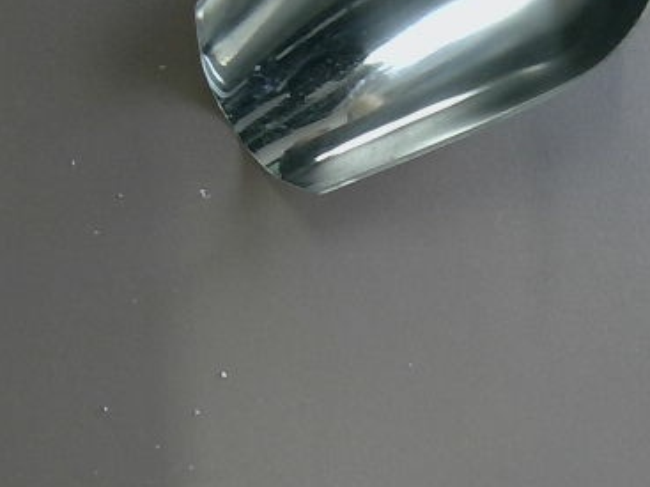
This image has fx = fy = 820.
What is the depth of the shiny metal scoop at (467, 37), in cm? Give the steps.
Physical span ≈ 12.8 cm
Endpoints: (199, 37), (622, 37)
Span in pixels = 622 - 199 = 423 px
Depth = focal length × physical span / span in pixels = 820 × 12.8 / 423 = 24.8 cm
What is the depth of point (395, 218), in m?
0.28
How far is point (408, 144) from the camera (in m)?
0.26
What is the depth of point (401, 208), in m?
0.28
